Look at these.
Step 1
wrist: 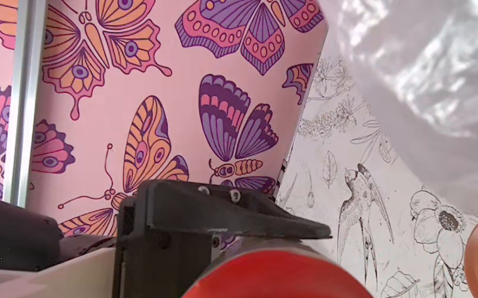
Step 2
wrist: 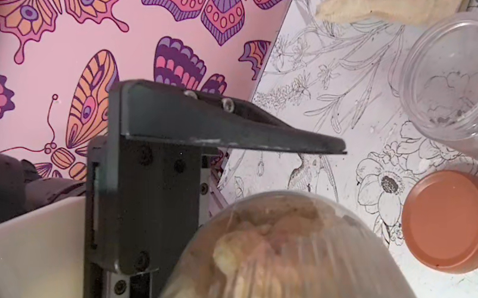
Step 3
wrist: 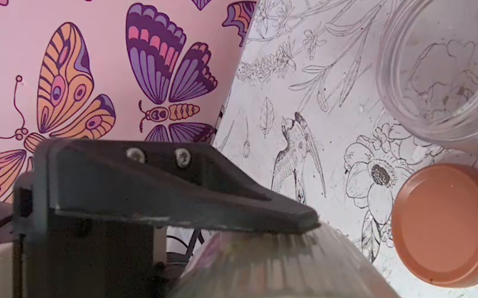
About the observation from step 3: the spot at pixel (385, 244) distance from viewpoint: 32.9 cm.
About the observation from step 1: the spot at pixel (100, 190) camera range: 68.6 cm.
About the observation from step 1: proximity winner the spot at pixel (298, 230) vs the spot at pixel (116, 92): The spot at pixel (298, 230).
